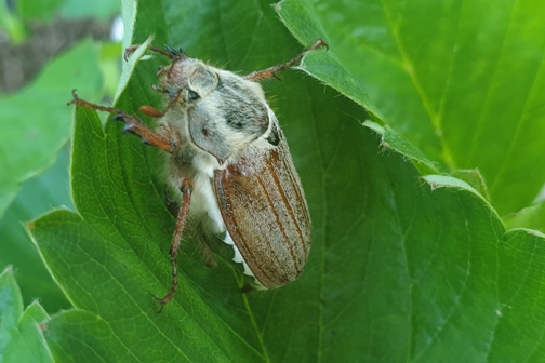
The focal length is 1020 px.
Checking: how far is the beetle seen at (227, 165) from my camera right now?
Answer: It's about 10.6 centimetres away.
